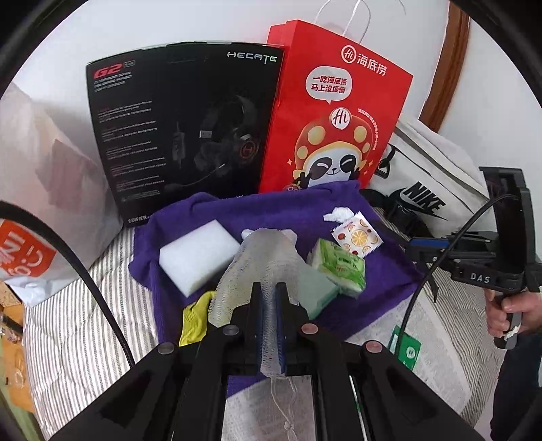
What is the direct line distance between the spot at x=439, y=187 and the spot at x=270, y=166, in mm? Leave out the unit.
339

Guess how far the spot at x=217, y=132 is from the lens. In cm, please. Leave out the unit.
21.5

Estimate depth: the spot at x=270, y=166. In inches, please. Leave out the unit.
11.0

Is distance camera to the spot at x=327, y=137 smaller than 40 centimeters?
yes

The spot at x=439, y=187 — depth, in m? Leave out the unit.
0.298

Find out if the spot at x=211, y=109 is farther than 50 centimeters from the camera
no

